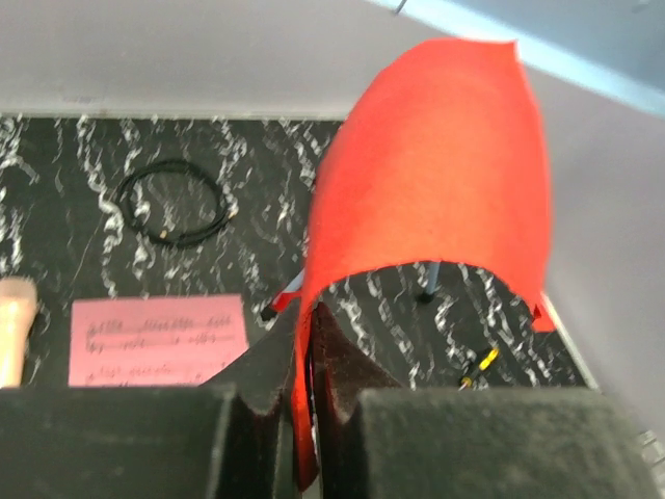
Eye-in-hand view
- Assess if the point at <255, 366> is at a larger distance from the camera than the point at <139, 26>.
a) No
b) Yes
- a) No
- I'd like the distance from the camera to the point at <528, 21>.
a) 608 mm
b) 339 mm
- b) 339 mm
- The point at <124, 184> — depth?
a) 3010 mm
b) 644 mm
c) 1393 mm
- b) 644 mm
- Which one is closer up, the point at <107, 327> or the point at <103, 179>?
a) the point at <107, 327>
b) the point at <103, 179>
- a) the point at <107, 327>
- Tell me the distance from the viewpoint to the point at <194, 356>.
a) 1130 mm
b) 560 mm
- b) 560 mm
